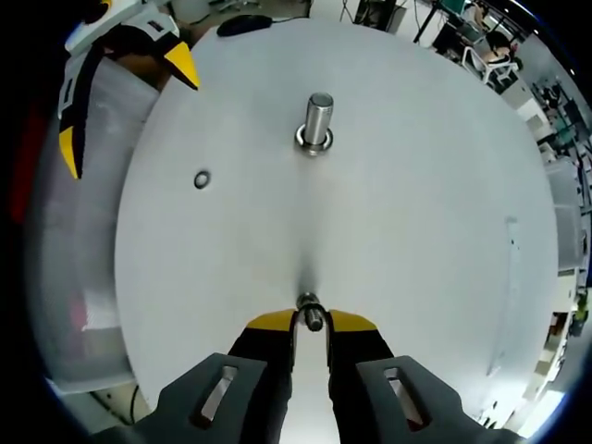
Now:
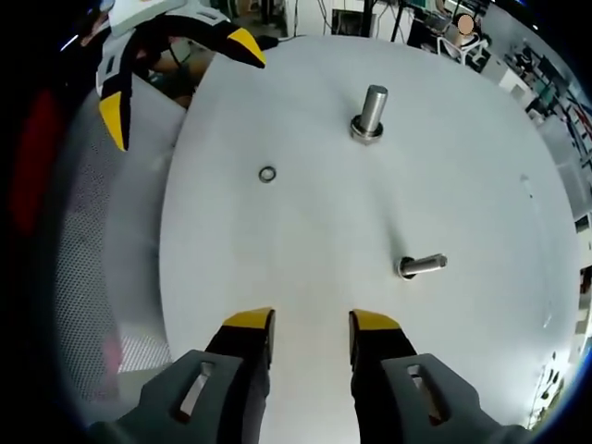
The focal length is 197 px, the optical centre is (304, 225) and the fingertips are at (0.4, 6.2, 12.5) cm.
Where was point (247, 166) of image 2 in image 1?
[185, 170]
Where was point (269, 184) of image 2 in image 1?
[202, 190]
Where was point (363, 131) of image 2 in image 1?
[309, 144]
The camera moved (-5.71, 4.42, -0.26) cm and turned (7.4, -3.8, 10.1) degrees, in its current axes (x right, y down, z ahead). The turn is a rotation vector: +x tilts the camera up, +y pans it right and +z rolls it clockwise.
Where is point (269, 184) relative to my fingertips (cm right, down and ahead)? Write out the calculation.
Same point in image 1: (202, 190)
Lens distortion: too large to triangulate
Depth by eye ~ 18.1 cm
Right of the camera ~ -3.3 cm
Down from the camera ~ -4.0 cm
From the fingertips = (right, down, depth) - fingertips = (-3.3, -4.0, 18.1) - (0.4, 6.2, 12.5) = (-3.7, -10.2, 5.6) cm
Would the fingertips close on that exact spot? no
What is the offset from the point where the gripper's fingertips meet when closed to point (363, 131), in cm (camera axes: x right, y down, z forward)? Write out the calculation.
Same point in image 1: (309, 144)
Lens distortion: too large to triangulate
Depth by eye ~ 17.8 cm
Right of the camera ~ 6.1 cm
Down from the camera ~ -9.6 cm
From the fingertips = (right, down, depth) - fingertips = (6.1, -9.6, 17.8) - (0.4, 6.2, 12.5) = (5.7, -15.8, 5.3) cm
Would the fingertips close on that exact spot? no
